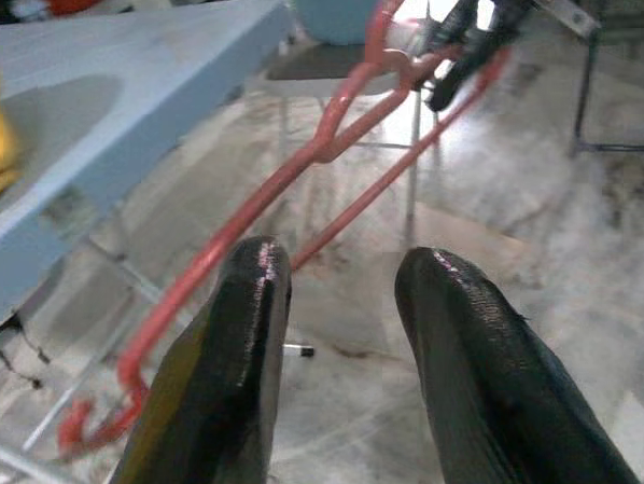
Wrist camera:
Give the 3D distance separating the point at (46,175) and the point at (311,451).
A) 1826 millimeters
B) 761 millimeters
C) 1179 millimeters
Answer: B
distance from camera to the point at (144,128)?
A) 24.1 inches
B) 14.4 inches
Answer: B
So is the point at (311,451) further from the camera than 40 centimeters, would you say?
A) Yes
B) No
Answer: A
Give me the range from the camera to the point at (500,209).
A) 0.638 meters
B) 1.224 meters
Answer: B
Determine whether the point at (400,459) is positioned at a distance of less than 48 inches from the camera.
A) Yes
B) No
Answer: A
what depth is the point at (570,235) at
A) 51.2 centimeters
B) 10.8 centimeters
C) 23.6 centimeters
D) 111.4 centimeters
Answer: D
